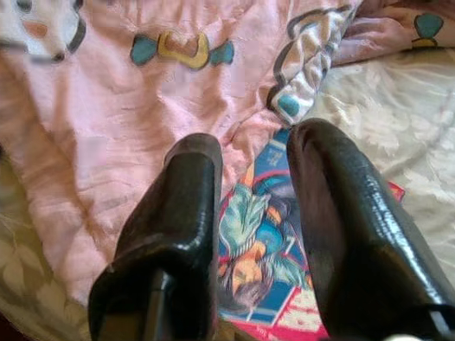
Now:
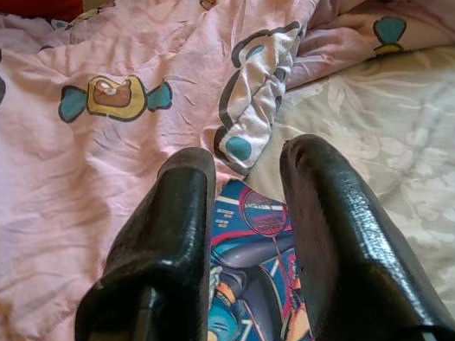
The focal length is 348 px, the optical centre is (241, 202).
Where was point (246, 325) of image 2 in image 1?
[290, 241]
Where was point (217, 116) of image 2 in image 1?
[272, 76]
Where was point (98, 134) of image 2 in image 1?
[169, 76]
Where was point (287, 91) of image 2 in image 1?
[332, 67]
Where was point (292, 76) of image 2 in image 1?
[337, 55]
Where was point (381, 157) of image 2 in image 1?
[410, 130]
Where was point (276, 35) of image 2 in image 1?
[330, 14]
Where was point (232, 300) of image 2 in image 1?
[279, 221]
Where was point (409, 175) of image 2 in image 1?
[434, 147]
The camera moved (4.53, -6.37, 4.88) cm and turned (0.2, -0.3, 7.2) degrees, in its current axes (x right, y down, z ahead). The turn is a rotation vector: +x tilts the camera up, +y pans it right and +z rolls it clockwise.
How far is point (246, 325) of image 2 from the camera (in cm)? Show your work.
Match in image 1: (290, 241)
Lens distortion: small
Without the rotation = (290, 241) rotated by (-0.2, 0.3, -7.2) degrees = (296, 236)
Shift in y = 236 - 325 = -89 px
Pixels from centre = 236 - 202 = 34 px
Depth = (focal length * move down - pixels from centre * move ahead) / shift = (348 * (-6.37) - 34 * 4.88) / (-89) = (-2216.76 - 165.92) / (-89) = -2382.68 / (-89) = 26.8 cm
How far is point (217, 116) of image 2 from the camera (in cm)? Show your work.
Match in image 1: (272, 76)
Lens distortion: small
Without the rotation = (272, 76) rotated by (-0.2, 0.3, -7.2) degrees = (258, 74)
Shift in y = 74 - 116 = -42 px
Pixels from centre = 74 - 202 = -128 px
Depth = (focal length * move down - pixels from centre * move ahead) / shift = (348 * (-6.37) - (-128) * 4.88) / (-42) = (-2216.76 - (-624.64)) / (-42) = -1592.12 / (-42) = 37.9 cm
